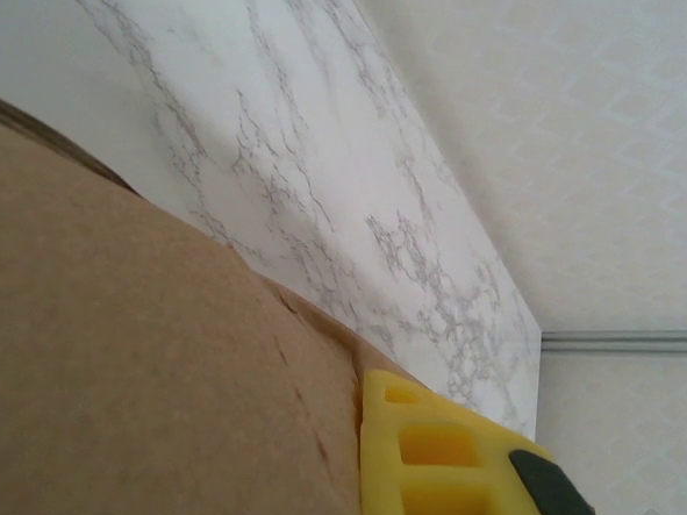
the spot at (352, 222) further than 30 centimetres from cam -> yes
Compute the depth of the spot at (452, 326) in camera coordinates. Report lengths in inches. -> 20.1
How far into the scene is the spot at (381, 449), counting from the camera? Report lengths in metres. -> 0.064
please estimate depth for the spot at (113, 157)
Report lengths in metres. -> 0.218
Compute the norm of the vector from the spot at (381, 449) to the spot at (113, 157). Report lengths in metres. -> 0.206
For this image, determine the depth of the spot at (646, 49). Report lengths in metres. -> 0.392
